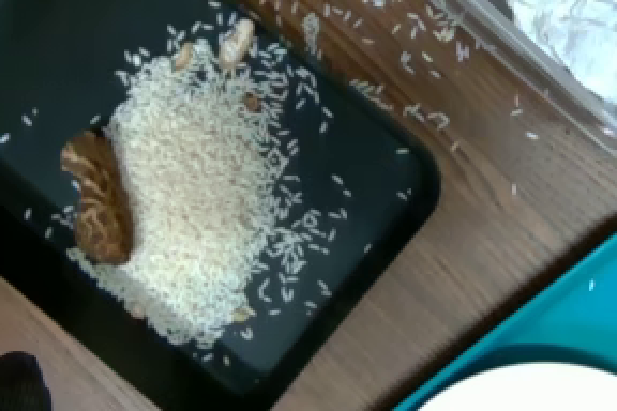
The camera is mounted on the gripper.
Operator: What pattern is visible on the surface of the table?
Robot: Wood grain
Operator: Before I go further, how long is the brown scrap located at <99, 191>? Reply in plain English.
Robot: End to end, the brown scrap located at <99, 191> spans about 70 mm.
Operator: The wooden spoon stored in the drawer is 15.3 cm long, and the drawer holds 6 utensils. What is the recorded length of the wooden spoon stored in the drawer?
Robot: 15.3 cm
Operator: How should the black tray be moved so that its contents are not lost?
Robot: It should be kept level and moved slowly so that the loose contents do not spill.
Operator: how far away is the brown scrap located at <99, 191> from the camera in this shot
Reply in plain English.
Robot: Looking through the camera, the brown scrap located at <99, 191> is about 363 mm away.
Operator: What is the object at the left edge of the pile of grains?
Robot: It is a brown, wrinkled, elongated lump with lighter markings.
